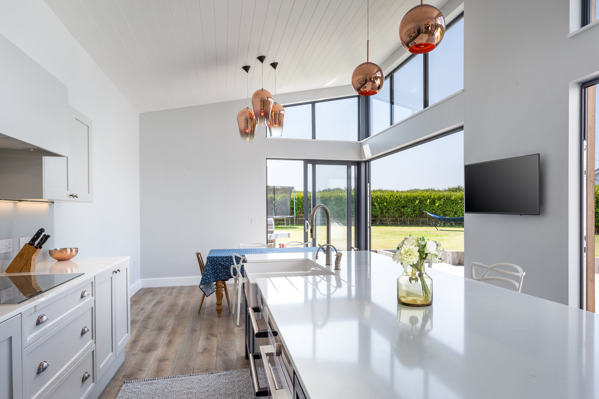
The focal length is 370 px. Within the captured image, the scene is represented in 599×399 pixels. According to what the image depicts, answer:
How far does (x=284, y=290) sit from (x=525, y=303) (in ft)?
3.41

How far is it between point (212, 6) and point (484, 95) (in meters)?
2.65

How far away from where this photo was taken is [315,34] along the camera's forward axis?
422 cm

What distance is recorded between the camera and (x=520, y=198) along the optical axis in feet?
10.0

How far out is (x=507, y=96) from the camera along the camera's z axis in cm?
330

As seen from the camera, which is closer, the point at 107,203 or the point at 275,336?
the point at 275,336

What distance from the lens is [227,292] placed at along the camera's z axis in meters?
4.31

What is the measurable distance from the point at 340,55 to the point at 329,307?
14.5ft

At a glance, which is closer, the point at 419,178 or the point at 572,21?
the point at 572,21

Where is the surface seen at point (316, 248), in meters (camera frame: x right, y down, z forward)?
(0.26, 0.73, 5.30)

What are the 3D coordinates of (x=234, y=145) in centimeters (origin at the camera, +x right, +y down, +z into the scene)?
(-112, -92, 645)

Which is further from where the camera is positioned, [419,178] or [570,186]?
[419,178]

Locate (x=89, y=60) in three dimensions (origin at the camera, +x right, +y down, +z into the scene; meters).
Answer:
(-2.06, -1.36, 3.77)

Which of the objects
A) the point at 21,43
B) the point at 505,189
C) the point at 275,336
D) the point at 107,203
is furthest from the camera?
the point at 107,203

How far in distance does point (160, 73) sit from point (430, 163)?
3.77m

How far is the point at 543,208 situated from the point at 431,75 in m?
2.51

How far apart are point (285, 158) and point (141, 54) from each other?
10.5 feet

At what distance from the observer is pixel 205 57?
4.21 m

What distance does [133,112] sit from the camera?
18.8 ft

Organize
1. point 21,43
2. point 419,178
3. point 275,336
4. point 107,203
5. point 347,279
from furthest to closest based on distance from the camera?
1. point 419,178
2. point 107,203
3. point 21,43
4. point 347,279
5. point 275,336

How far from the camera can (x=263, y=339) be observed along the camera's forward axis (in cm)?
160

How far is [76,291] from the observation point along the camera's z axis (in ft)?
6.94

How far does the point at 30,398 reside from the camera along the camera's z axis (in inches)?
63.7
